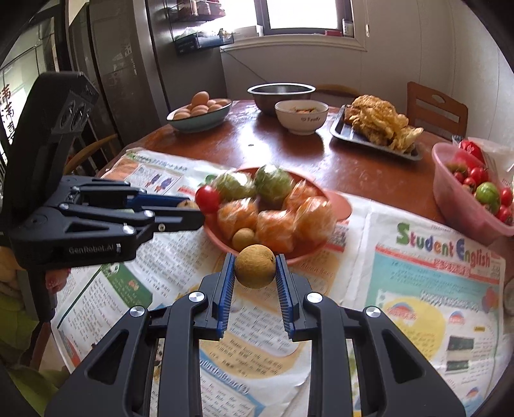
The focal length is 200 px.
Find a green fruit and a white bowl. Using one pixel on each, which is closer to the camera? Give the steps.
Green fruit: pixel (273, 183), depth ≈ 21.7 cm
White bowl: pixel (298, 123), depth ≈ 35.3 cm
Compare the depths: 21.7 < 35.3
Answer: green fruit
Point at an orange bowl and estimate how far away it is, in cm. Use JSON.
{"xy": [341, 207], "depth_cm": 19.7}
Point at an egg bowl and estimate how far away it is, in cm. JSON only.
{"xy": [204, 122], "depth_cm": 43.7}
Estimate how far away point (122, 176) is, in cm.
35.8
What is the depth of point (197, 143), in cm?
41.1
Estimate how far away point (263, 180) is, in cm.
22.0
